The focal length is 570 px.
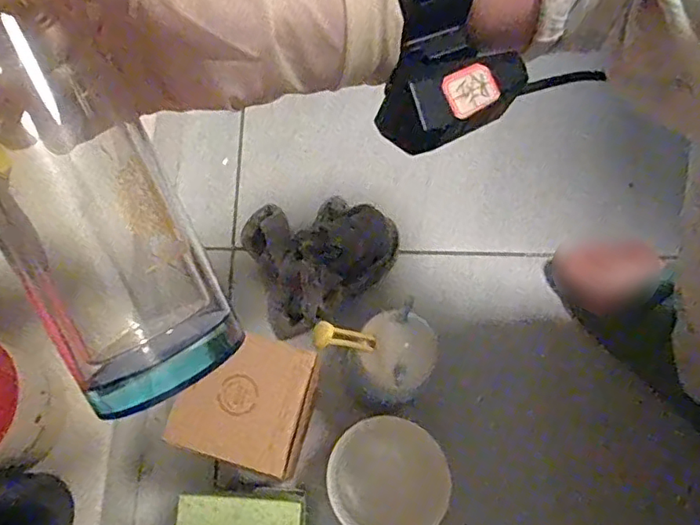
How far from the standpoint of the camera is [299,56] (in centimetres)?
23.8

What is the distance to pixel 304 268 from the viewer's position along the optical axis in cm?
55.8

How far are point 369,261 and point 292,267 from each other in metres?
0.079

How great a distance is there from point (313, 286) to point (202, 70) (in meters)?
0.345

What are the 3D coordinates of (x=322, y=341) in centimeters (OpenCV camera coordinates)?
(-2.3, 6.3, 46.1)

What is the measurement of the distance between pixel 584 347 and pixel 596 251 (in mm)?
104

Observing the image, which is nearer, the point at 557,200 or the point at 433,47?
the point at 433,47

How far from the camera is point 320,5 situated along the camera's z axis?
22.6cm

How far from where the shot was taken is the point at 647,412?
58.4cm

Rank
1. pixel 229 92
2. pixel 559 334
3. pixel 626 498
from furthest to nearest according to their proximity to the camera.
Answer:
pixel 559 334 > pixel 626 498 > pixel 229 92

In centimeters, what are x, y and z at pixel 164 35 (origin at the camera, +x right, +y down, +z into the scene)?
(-6.8, -8.2, 20.4)

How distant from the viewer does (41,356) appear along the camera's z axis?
0.486 metres

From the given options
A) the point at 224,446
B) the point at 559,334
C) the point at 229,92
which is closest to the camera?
the point at 229,92

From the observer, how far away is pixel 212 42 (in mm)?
214

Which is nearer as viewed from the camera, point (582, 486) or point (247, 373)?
point (247, 373)

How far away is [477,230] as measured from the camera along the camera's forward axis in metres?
0.660

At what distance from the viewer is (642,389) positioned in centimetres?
59.1

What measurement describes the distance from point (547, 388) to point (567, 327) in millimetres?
67

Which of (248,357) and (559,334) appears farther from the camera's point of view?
(559,334)

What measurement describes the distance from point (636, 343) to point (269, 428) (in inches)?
16.21

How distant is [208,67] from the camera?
0.223 m

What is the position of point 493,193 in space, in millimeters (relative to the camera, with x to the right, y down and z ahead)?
(156, -76, 638)

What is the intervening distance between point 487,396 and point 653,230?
0.240 metres
